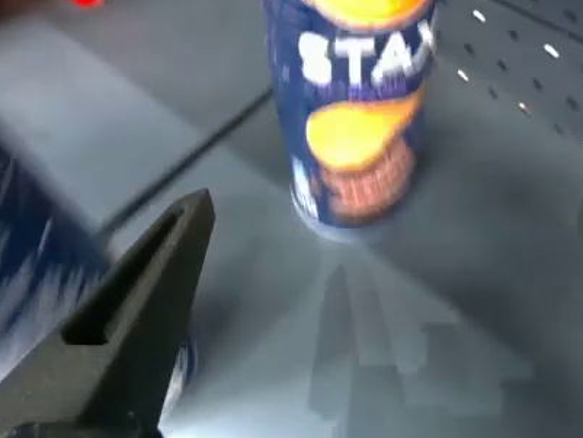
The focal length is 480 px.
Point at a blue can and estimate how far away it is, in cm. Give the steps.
Location: (352, 92)
Edges: (276, 94), (422, 94)
Size in pixels = 422 - 276 = 146 px
Physical size: about 5.4 cm
Depth = focal length * physical size / size in pixels = 480 * 5.4 / 146 = 17.8 cm
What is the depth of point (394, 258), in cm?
25.0
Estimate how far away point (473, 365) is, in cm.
22.4
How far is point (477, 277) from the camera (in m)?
0.247
